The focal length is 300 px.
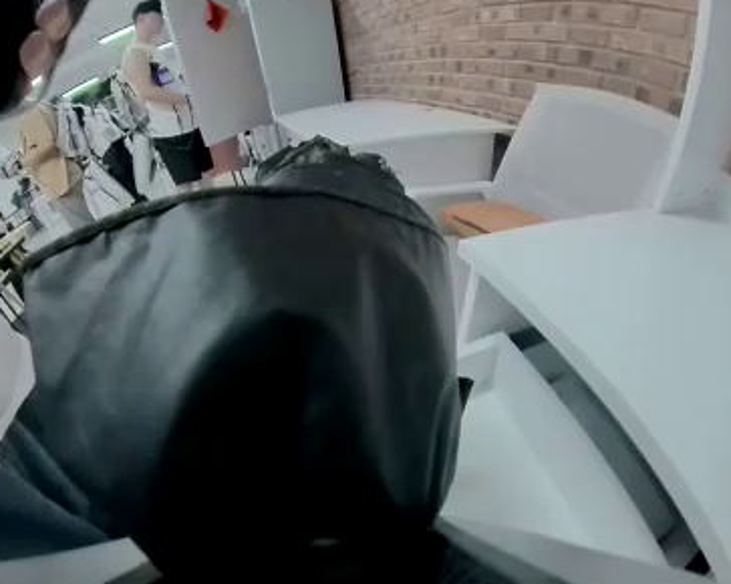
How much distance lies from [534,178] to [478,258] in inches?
26.55

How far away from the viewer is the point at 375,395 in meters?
0.068

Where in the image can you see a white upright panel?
(226, 61)

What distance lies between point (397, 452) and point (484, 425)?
1.082 ft

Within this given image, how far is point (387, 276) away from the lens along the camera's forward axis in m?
0.078

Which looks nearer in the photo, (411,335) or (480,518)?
(411,335)

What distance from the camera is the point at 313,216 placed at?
0.238 ft

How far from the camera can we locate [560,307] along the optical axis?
209 millimetres

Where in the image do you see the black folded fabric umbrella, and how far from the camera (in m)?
(260, 343), 0.058 m

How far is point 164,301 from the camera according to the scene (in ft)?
0.183

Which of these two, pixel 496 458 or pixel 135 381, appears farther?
pixel 496 458

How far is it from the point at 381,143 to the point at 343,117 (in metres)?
0.537

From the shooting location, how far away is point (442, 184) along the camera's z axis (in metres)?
0.907

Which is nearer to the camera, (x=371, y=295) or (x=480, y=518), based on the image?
(x=371, y=295)

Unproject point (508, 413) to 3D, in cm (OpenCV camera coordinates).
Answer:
(18.6, 14.7, 35.1)

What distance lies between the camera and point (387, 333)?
7.4cm

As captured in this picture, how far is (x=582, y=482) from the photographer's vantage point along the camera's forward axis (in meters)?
0.232

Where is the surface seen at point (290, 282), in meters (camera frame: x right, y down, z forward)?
(-0.015, -0.002, 0.062)
